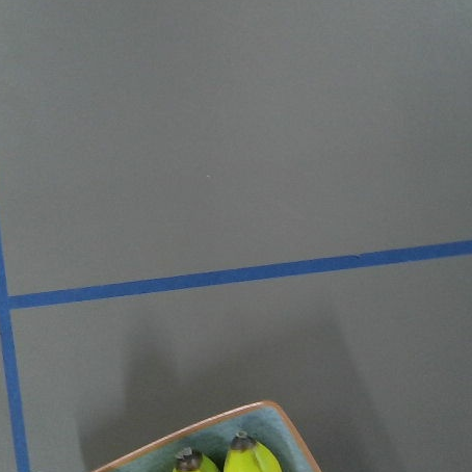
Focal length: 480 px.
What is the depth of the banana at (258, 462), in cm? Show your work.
Actual size ≈ 3.3 cm
Edges: (225, 462), (278, 462)
Size in the image = 278 − 225 = 53 px
Depth = focal length × actual size ÷ size in the image = 480 × 3.3 ÷ 53 = 29.9 cm
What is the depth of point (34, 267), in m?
0.37
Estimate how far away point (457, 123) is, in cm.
35.4
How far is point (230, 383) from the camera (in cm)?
36.2
